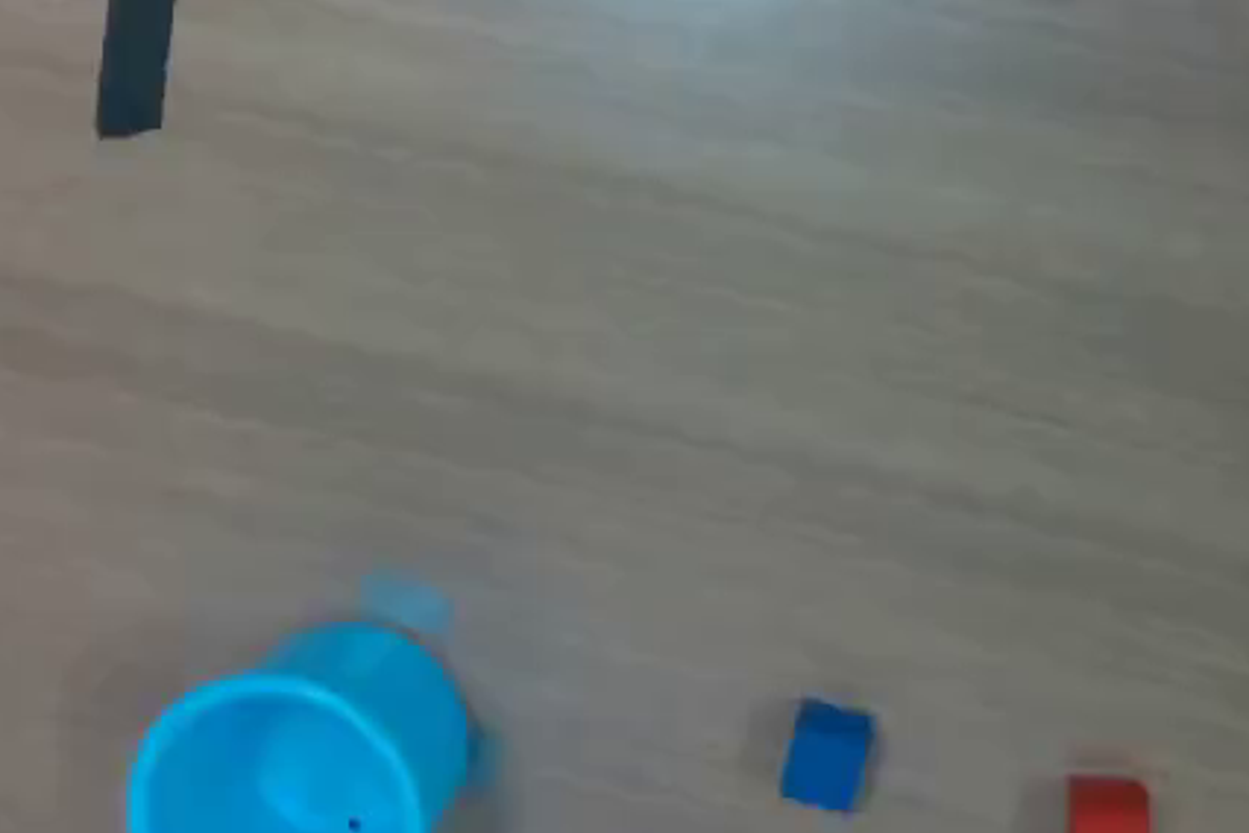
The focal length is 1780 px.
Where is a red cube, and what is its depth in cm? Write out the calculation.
Position in the image: (1109, 811)
Opposite edges: (1068, 830), (1150, 830)
Apparent size = 1150 - 1068 = 82 px
Real size: about 2.6 cm
Depth = focal length * real size / apparent size = 1780 * 2.6 / 82 = 56.4 cm
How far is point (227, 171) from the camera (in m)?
0.616
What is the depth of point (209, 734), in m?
0.606
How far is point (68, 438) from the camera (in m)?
0.642
